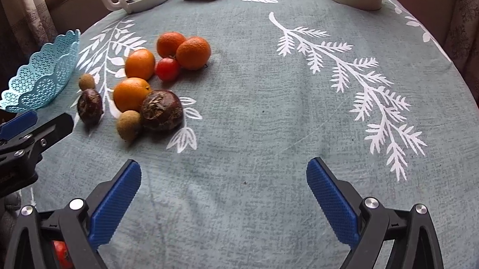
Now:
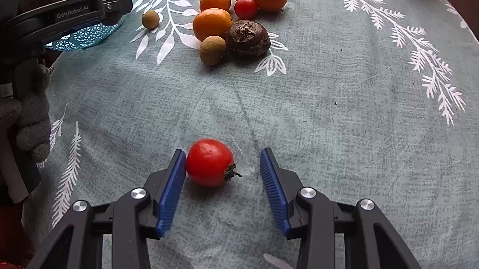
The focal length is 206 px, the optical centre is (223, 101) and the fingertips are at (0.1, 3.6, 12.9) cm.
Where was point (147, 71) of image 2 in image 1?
[80, 144]
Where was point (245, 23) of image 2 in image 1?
[156, 96]
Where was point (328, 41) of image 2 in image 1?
[249, 102]
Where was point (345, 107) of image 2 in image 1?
[256, 186]
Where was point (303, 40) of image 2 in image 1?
[220, 104]
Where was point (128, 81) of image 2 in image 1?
[65, 153]
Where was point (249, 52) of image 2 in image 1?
[160, 128]
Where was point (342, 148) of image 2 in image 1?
[246, 234]
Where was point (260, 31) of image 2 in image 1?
[171, 104]
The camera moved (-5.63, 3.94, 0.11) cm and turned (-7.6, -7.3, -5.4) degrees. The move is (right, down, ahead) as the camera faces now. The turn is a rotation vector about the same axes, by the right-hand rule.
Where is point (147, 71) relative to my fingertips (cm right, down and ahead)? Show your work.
In image 1: (80, 144)
Lens distortion: too large to triangulate
Depth by eye ≈ 20.9 cm
Right of the camera ≈ -8.2 cm
Down from the camera ≈ -3.2 cm
From the fingertips = (right, down, depth) − fingertips = (-8.2, -3.2, 20.9) − (0.1, 3.6, 12.9) = (-8.3, -6.8, 8.0) cm
Would closing now pinch that exact spot? no
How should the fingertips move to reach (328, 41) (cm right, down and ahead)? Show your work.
In image 1: (249, 102)
Lens distortion: too large to triangulate
Depth by eye ≈ 17.8 cm
Right of the camera ≈ 10.4 cm
Down from the camera ≈ -6.0 cm
From the fingertips = (right, down, depth) − fingertips = (10.4, -6.0, 17.8) − (0.1, 3.6, 12.9) = (10.3, -9.6, 4.9) cm
Would closing now pinch that exact spot? no
